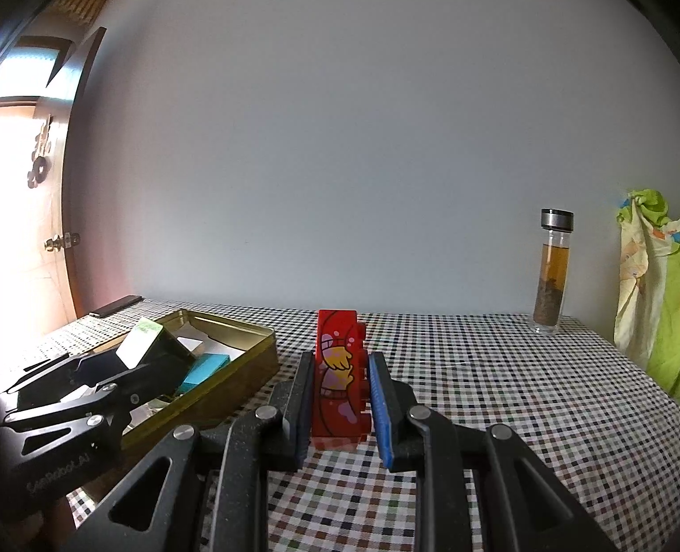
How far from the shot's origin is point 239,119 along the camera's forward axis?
0.502 metres

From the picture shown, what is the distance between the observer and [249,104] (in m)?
0.490

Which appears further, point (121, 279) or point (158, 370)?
point (121, 279)

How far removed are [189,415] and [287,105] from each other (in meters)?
0.556

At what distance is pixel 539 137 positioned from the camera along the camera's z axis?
38.7cm

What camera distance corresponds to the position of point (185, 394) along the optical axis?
0.185 metres

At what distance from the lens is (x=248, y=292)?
1.906 ft

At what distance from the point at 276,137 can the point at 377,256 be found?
1.047 ft

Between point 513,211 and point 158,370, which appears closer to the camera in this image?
point 158,370

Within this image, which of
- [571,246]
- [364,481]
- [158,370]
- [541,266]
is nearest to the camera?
[158,370]

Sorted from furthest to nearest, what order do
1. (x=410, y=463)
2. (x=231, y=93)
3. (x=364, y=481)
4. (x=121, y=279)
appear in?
(x=121, y=279)
(x=231, y=93)
(x=364, y=481)
(x=410, y=463)

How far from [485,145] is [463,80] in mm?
146

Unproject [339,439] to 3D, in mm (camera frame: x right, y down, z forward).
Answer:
(0, 67, 98)

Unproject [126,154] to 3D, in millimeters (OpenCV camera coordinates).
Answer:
(-656, -388, 586)

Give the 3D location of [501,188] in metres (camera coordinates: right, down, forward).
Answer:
(0.305, -0.169, 0.431)

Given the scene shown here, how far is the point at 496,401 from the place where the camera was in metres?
0.238

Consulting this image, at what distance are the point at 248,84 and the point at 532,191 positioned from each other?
25.17 inches

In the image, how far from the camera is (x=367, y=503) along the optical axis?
0.462 feet

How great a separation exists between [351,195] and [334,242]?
0.096 metres

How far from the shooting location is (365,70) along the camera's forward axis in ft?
1.411

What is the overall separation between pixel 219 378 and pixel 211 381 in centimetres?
1.1

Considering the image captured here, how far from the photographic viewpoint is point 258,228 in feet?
1.787

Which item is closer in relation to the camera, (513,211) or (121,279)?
(513,211)
